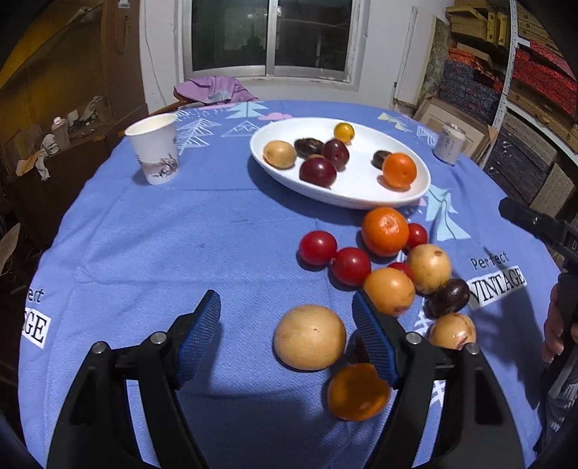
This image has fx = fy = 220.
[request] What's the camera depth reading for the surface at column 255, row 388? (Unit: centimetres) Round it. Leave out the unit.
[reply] 12
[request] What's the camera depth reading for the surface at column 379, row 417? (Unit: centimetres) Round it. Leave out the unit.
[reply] 10
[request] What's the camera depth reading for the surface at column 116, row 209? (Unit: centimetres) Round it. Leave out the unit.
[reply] 22
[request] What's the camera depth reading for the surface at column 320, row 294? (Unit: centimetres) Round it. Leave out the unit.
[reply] 17
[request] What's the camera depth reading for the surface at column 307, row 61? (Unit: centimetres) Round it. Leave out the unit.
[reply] 112
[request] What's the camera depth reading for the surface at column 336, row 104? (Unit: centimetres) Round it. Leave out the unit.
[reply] 57
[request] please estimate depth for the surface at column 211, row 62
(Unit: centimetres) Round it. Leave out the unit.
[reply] 105
